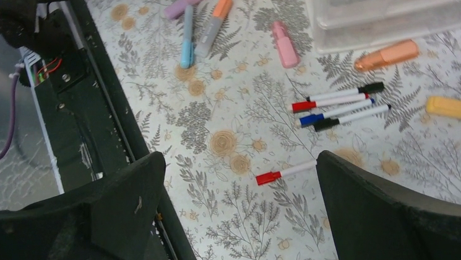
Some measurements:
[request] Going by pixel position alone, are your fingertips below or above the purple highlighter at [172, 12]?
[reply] Below
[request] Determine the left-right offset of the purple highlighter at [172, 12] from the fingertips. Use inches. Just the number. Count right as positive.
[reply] -4.9
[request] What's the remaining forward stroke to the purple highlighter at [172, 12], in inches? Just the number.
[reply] 15.0
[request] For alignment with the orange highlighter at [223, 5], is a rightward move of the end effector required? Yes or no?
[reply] No
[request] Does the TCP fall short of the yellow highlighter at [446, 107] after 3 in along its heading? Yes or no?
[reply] Yes
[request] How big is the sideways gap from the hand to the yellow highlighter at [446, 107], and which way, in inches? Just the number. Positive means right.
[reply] +10.1
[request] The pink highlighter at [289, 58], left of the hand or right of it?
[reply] right
